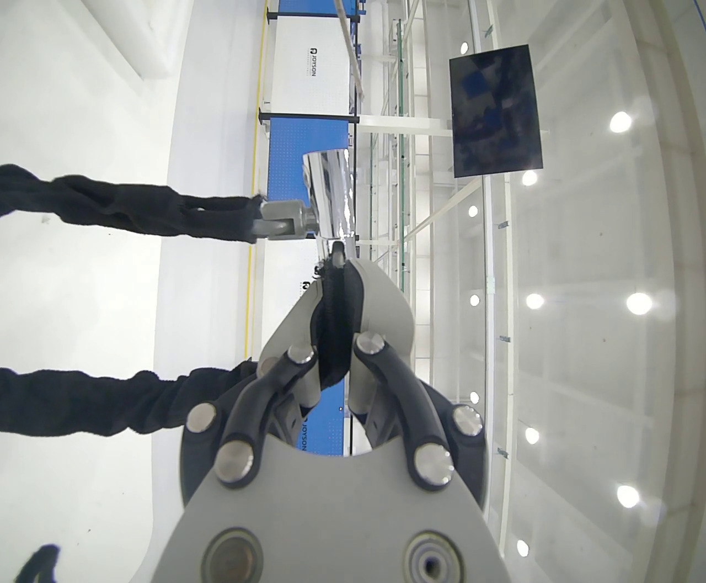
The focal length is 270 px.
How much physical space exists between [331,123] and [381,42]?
97.67 inches

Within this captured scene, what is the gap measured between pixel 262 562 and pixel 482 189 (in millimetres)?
4104

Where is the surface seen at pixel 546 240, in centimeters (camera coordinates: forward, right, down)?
(367.0, 272.4, -58.6)

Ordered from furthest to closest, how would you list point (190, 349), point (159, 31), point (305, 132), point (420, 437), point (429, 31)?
point (429, 31), point (305, 132), point (190, 349), point (159, 31), point (420, 437)

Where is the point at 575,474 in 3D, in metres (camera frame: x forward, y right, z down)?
(3.358, 2.986, 2.571)

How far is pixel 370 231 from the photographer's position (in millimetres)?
5342

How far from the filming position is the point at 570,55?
3252 millimetres

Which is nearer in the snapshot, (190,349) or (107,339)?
(107,339)

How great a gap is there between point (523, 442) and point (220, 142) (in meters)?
5.041

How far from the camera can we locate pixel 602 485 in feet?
10.527

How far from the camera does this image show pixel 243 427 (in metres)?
0.062

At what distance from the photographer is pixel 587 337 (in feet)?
11.050

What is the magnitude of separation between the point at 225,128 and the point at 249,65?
101.0 cm

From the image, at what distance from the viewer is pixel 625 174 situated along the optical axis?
3.044 m

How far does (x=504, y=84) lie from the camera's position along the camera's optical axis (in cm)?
264.4

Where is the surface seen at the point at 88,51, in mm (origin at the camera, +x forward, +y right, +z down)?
(247, -283, -248)

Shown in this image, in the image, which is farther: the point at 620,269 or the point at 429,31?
the point at 429,31

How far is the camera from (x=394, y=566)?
0.046m

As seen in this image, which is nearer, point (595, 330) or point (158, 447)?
point (158, 447)

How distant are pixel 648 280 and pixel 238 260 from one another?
14.919ft

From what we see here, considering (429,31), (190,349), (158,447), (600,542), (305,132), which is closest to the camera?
(158,447)

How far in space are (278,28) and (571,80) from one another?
3769 mm

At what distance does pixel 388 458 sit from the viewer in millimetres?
61
